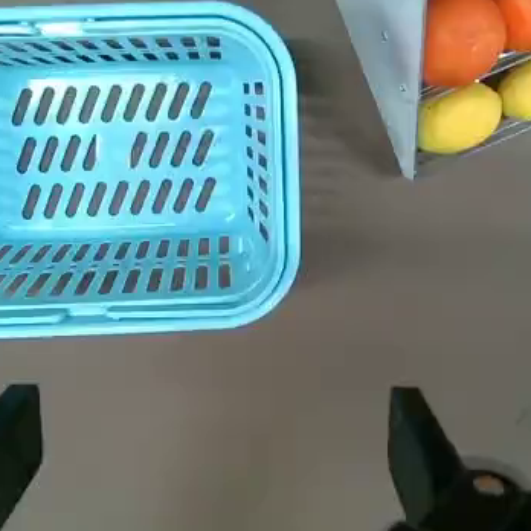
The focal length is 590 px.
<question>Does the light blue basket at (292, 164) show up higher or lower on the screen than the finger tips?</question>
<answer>The light blue basket at (292, 164) is higher in the picture.</answer>
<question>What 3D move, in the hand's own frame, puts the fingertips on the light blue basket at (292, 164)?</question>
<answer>From the current fingertip position, the light blue basket is reached by moving 3.4 centimeters right, 4.5 centimeters up and 27.2 centimeters forward.</answer>
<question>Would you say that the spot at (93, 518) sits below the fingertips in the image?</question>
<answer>Yes.</answer>
